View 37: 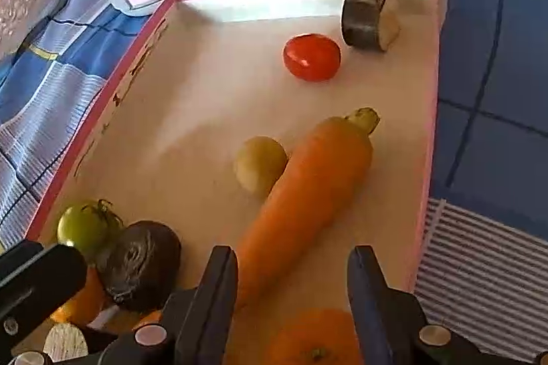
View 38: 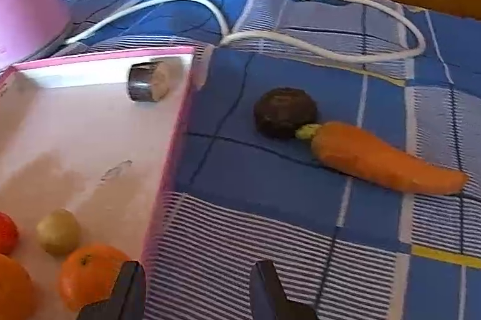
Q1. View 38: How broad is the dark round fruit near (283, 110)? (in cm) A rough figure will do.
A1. 5 centimetres

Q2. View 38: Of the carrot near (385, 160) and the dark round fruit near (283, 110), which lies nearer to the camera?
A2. the carrot

